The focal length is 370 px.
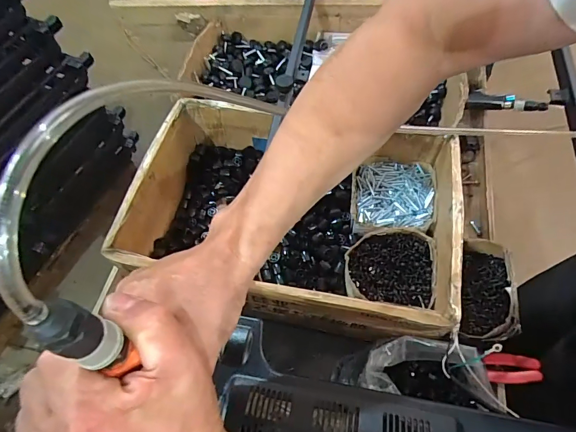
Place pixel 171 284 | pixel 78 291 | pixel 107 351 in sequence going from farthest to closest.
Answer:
pixel 78 291 > pixel 171 284 > pixel 107 351

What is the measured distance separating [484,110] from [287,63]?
0.489 m

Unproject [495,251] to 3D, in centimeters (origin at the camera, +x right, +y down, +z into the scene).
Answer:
(37.8, 6.4, 68.0)

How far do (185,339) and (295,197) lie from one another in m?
0.130

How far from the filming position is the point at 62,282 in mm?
1443

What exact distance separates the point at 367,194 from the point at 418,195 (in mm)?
92

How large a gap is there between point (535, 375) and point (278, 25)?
0.921m

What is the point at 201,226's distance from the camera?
2.458 feet

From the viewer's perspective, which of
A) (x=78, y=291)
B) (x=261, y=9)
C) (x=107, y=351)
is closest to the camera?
(x=107, y=351)

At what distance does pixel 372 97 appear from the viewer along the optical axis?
0.288 meters

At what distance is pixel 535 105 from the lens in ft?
2.724

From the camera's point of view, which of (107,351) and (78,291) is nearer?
(107,351)

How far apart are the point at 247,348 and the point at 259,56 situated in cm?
74.6

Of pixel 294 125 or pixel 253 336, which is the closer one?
pixel 294 125

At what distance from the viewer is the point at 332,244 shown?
0.700 meters

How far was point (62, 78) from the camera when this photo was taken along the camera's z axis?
1.417 metres

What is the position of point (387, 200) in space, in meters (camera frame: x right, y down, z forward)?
(0.187, -0.030, 0.706)

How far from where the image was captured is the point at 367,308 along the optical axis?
50.0 cm

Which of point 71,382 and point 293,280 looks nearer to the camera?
point 71,382

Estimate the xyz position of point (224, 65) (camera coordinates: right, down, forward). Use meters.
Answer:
(-0.158, -0.373, 0.929)

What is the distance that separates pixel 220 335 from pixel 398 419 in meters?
0.229

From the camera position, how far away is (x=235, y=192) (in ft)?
2.588

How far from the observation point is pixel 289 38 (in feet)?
3.263
